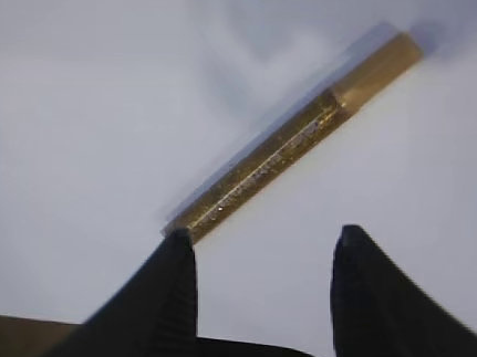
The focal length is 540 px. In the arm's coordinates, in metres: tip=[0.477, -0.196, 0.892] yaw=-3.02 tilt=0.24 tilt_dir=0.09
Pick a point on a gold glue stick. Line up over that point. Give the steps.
Gold glue stick: pixel (292, 139)
Spot straight below the gripper: (316, 96)
Gap right in the picture ≈ -0.007 m
Gap up in the picture ≈ -0.016 m
Picture right, in the arm's axes = (cos(yaw), sin(yaw)) = (cos(-3.02), sin(-3.02)) = (-0.993, -0.121)
Picture up, in the arm's axes = (-sin(yaw), cos(yaw)) = (0.121, -0.993)
Move = gap right × picture right + gap up × picture up = -0.007 × (-0.993, -0.121) + (-0.016) × (0.121, -0.993) = (0.005, 0.017) m
Goal = tip + move = (0.477, -0.196) + (0.005, 0.017) = (0.482, -0.179) m
Distance to move = √(0.005² + 0.017²) = 0.018 m
Lined up before moving (within 0.02 m)? 0.018 < 0.02, so yes
